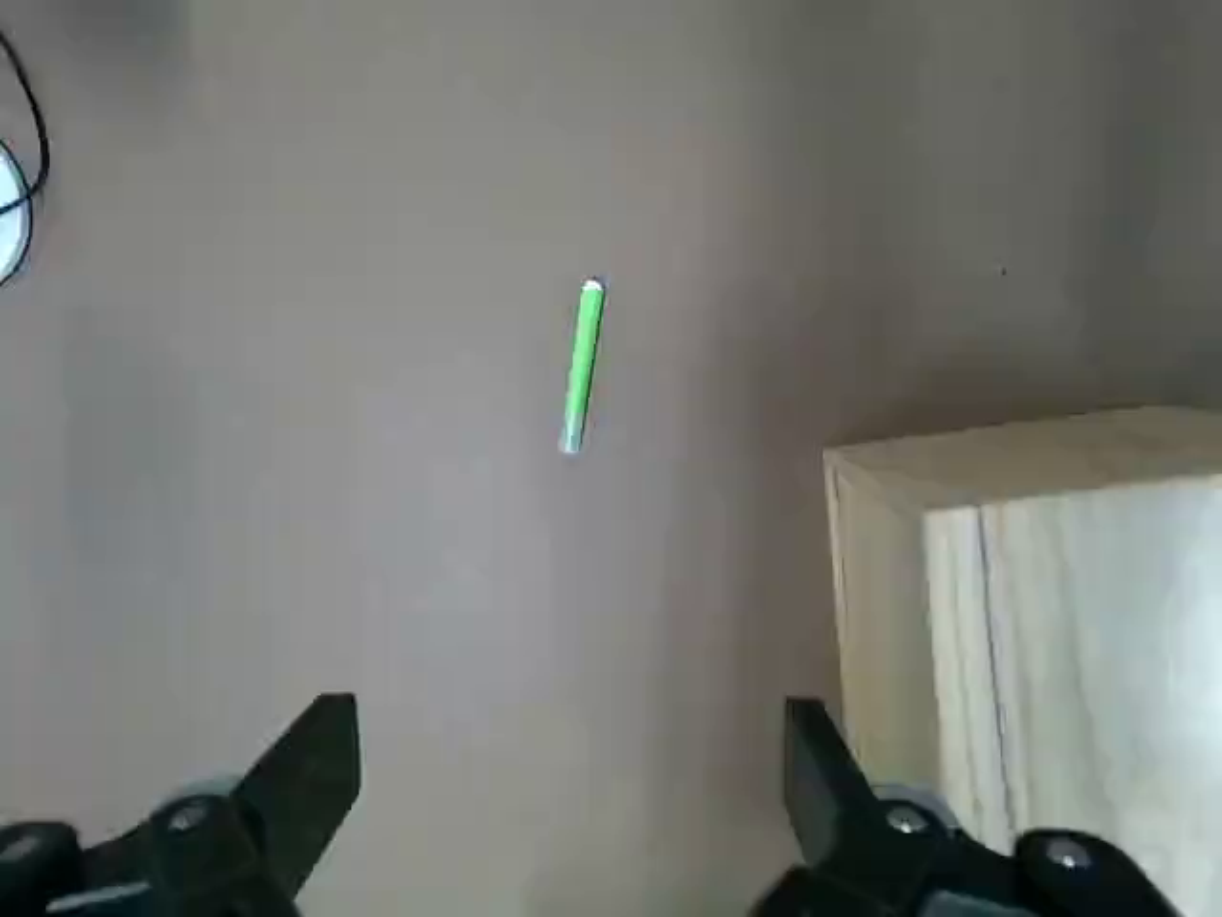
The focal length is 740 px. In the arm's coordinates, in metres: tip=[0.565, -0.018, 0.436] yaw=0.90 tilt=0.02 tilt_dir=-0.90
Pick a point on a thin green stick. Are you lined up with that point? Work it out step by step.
Thin green stick: pixel (581, 369)
Where the gripper would land: (616, 450)
Error right in the picture ≈ -0.026 m
Error up in the picture ≈ 0.064 m
Picture right, in the arm's axes = (cos(yaw), sin(yaw)) = (cos(0.90), sin(0.90)) = (0.622, 0.783)
Picture up, in the arm's axes = (-sin(yaw), cos(yaw)) = (-0.783, 0.622)
Move = error right × picture right + error up × picture up = -0.026 × (0.622, 0.783) + 0.064 × (-0.783, 0.622) = (-0.066, 0.019) m
Target = tip + move = (0.565, -0.018) + (-0.066, 0.019) = (0.499, 0.001) m
Distance to move = √((-0.066)² + 0.019²) = 0.069 m
Lined up (within 0.02 m)? 0.069 ≥ 0.02, so no
